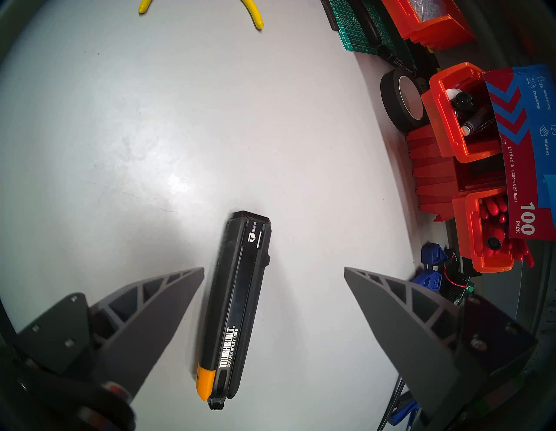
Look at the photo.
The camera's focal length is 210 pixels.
depth reading for the knife near column 237, row 304 (mm) = 164
dist the knife near column 237, row 304 to pixel column 154, row 156 (mm) = 136
distance from camera to pixel column 95, row 181 (mm) = 141
pixel column 291, row 285 z-depth (mm) = 217
pixel column 383, row 73 depth (from camera) (mm) = 325
pixel column 154, row 156 or pixel column 150, row 363 farther away = pixel column 154, row 156
